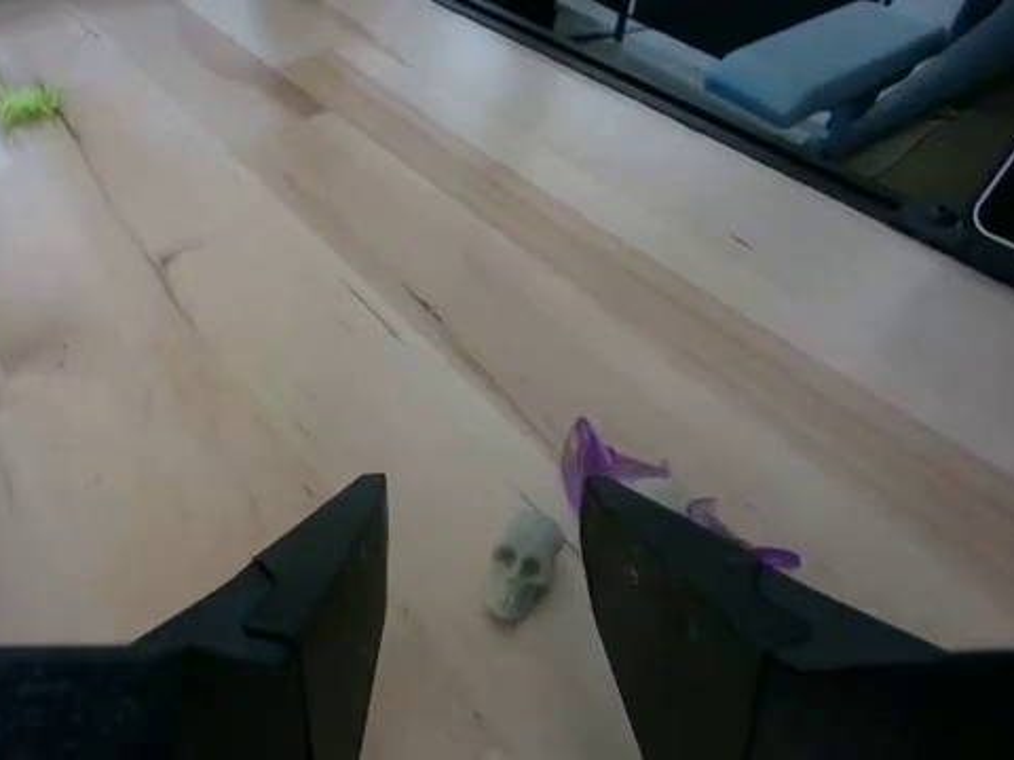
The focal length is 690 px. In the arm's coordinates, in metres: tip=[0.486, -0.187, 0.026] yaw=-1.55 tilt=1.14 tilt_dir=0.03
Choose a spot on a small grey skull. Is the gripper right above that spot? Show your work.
Small grey skull: at (522, 564)
Going straight down, the gripper lands at: (482, 582)
Offset right in the picture ~ 0.007 m
Offset up in the picture ~ 0.001 m
Picture right, in the arm's axes = (cos(yaw), sin(yaw)) = (cos(-1.55), sin(-1.55)) = (0.021, -1.000)
Picture up, in the arm's axes = (-sin(yaw), cos(yaw)) = (1.000, 0.021)
Move = offset right * picture right + offset up * picture up = 0.007 * (0.021, -1.000) + 0.001 * (1.000, 0.021) = (0.001, -0.007) m
New position = tip + move = (0.486, -0.187) + (0.001, -0.007) = (0.487, -0.194) m
Length of the move = sqrt(0.001**2 + (-0.007)**2) = 0.007 m
Lined up (within 0.02 m)? 0.007 < 0.02, so yes
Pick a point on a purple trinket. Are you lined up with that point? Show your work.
Purple trinket: at (613, 459)
Going straight down, the gripper lands at: (482, 582)
Offset right in the picture ~ 0.029 m
Offset up in the picture ~ 0.025 m
Picture right, in the arm's axes = (cos(yaw), sin(yaw)) = (cos(-1.55), sin(-1.55)) = (0.021, -1.000)
Picture up, in the arm's axes = (-sin(yaw), cos(yaw)) = (1.000, 0.021)
Move = offset right * picture right + offset up * picture up = 0.029 * (0.021, -1.000) + 0.025 * (1.000, 0.021) = (0.026, -0.028) m
New position = tip + move = (0.486, -0.187) + (0.026, -0.028) = (0.512, -0.215) m
Length of the move = sqrt(0.026**2 + (-0.028)**2) = 0.038 m
Lined up (within 0.02 m)? 0.038 >= 0.02, so no
